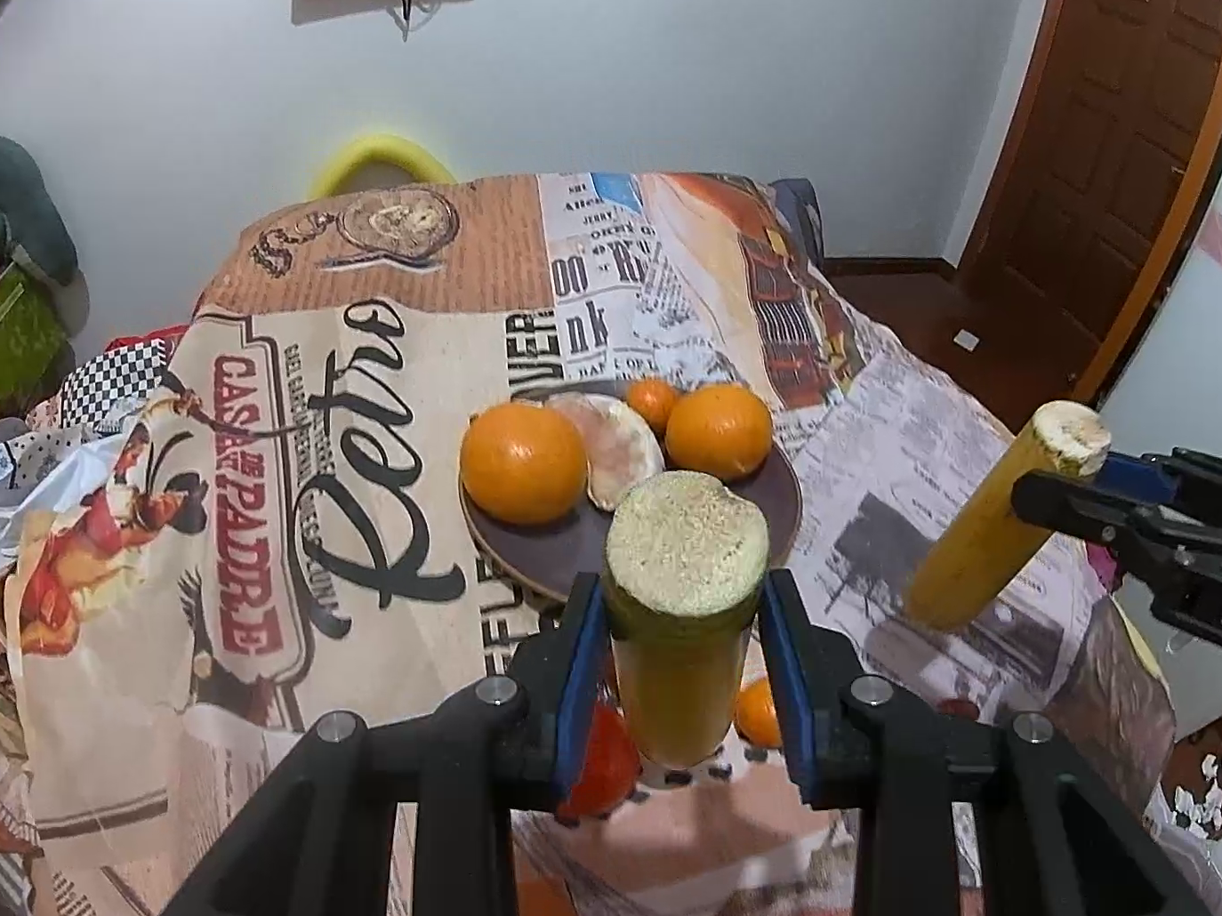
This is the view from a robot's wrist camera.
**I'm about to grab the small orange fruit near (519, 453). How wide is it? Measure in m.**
0.064 meters.

